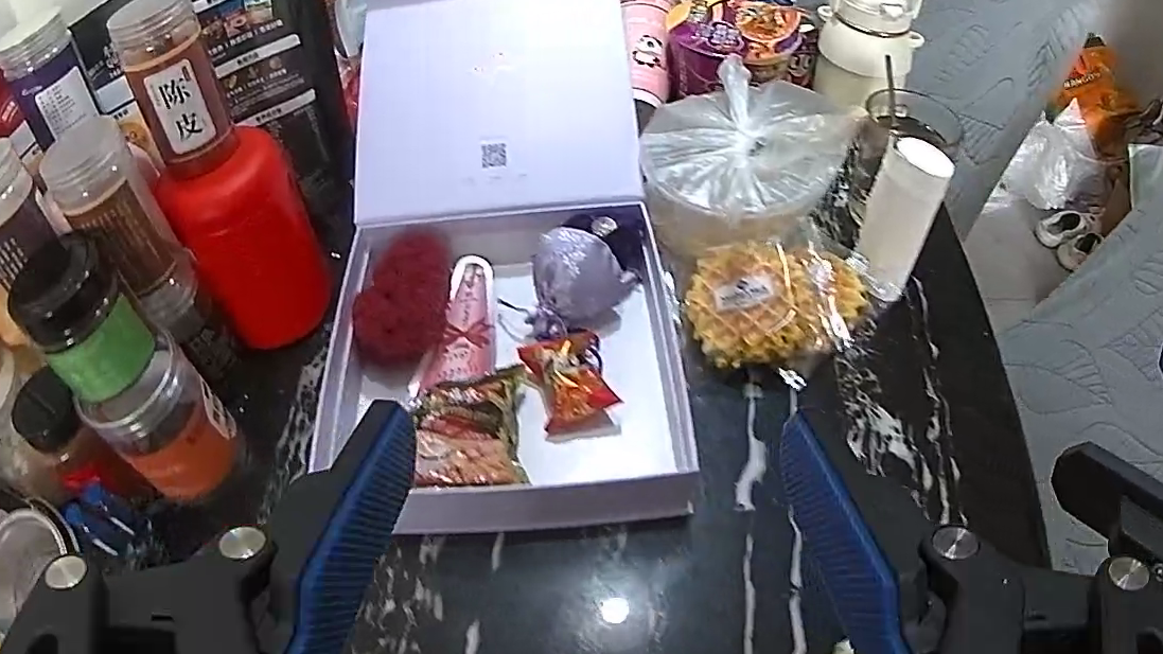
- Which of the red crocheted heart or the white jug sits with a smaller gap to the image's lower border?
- The red crocheted heart.
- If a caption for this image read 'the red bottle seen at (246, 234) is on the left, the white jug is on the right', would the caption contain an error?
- No.
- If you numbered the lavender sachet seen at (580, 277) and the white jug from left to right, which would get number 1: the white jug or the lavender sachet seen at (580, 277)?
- The lavender sachet.
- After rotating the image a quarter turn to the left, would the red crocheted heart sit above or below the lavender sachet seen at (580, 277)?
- Below.
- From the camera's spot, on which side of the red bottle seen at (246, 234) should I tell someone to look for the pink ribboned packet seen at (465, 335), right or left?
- Right.
